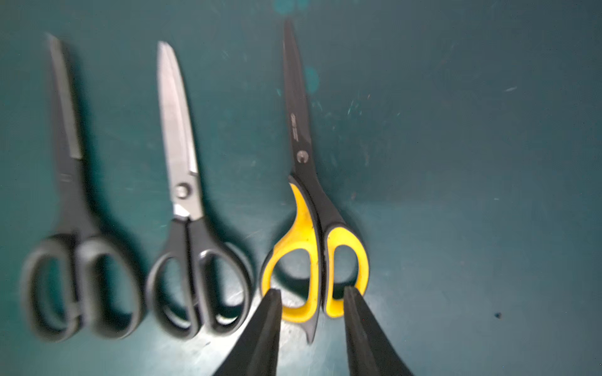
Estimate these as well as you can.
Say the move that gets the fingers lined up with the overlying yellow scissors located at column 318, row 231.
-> 1.0 centimetres right; 0.7 centimetres up
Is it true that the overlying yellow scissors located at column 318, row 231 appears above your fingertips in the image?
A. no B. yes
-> B.
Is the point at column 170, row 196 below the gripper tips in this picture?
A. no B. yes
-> A.
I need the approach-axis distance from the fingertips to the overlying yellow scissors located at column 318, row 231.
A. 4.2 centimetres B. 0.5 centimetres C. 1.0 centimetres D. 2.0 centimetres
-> A.
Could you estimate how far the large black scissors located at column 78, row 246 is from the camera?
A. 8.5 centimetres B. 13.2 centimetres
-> B.
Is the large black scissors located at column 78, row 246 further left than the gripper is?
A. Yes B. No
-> A.
